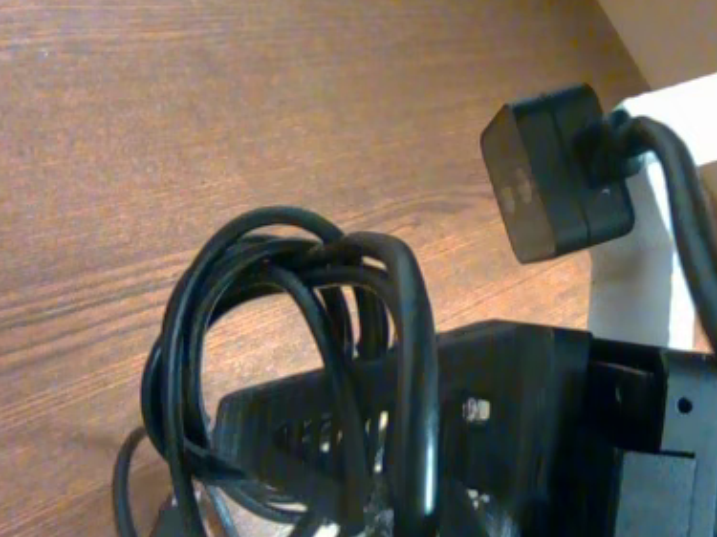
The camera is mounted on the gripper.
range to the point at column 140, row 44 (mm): 419
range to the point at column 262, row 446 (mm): 152
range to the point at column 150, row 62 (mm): 416
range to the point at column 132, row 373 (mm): 335
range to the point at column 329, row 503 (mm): 147
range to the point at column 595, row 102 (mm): 150
